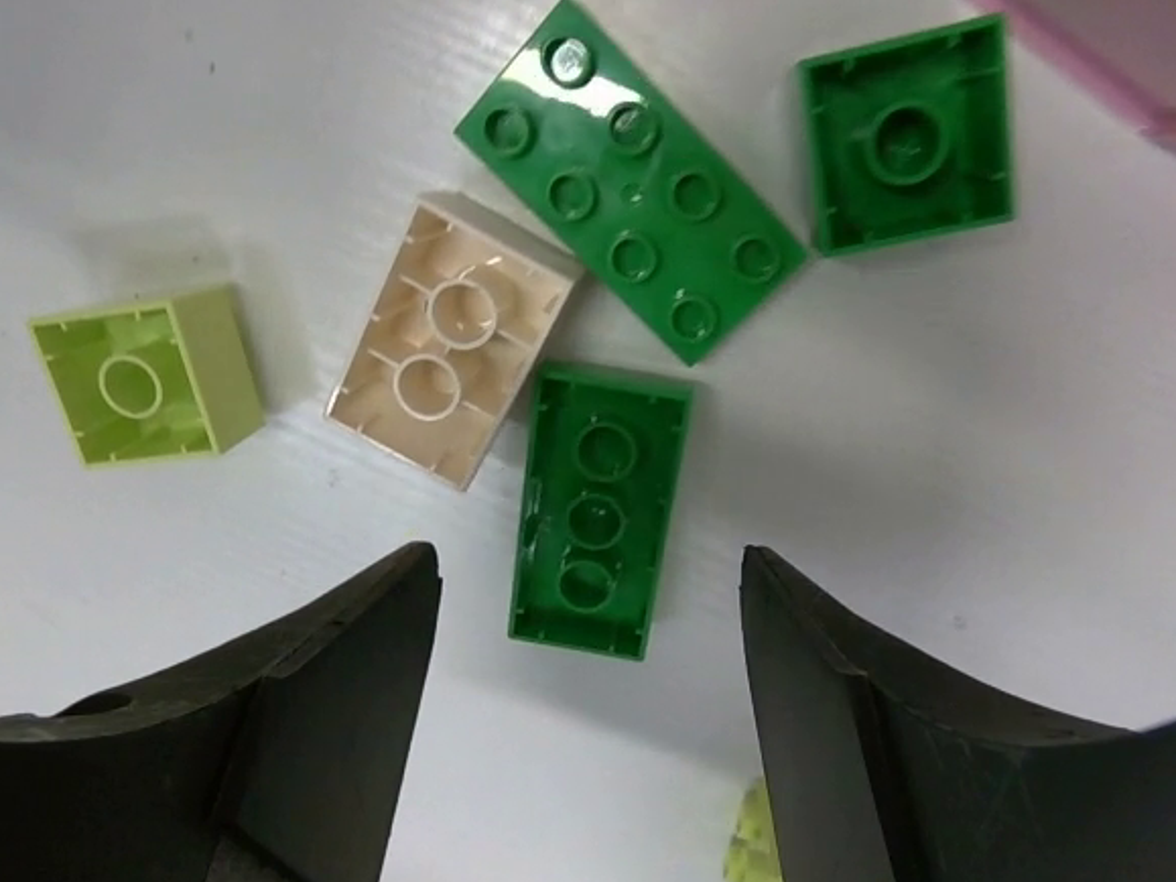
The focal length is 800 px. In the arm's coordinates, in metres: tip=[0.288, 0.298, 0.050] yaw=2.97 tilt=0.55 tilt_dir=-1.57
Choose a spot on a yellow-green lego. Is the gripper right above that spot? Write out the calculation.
Yellow-green lego: pixel (149, 376)
Going straight down, the gripper lands at: (600, 519)
Error right in the image: about -0.091 m
Error up in the image: about 0.031 m
Image right, in the arm's axes = (cos(yaw), sin(yaw)) = (cos(2.97), sin(2.97)) = (-0.985, 0.171)
Image up, in the arm's axes = (-sin(yaw), cos(yaw)) = (-0.171, -0.985)
Move = error right * image right + error up * image up = -0.091 * (-0.985, 0.171) + 0.031 * (-0.171, -0.985) = (0.084, -0.046) m
Goal = tip + move = (0.288, 0.298) + (0.084, -0.046) = (0.372, 0.252) m
Length of the move = sqrt(0.084^2 + (-0.046)^2) = 0.096 m
Lined up (within 0.02 m)? 0.096 >= 0.02, so no
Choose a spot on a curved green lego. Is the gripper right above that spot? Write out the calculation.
Curved green lego: pixel (583, 137)
Going straight down, the gripper lands at: (600, 519)
Error right in the image: about -0.002 m
Error up in the image: about 0.075 m
Image right, in the arm's axes = (cos(yaw), sin(yaw)) = (cos(2.97), sin(2.97)) = (-0.985, 0.171)
Image up, in the arm's axes = (-sin(yaw), cos(yaw)) = (-0.171, -0.985)
Move = error right * image right + error up * image up = -0.002 * (-0.985, 0.171) + 0.075 * (-0.171, -0.985) = (-0.011, -0.074) m
Goal = tip + move = (0.288, 0.298) + (-0.011, -0.074) = (0.277, 0.224) m
Length of the move = sqrt((-0.011)^2 + (-0.074)^2) = 0.075 m
Lined up (within 0.02 m)? 0.075 >= 0.02, so no
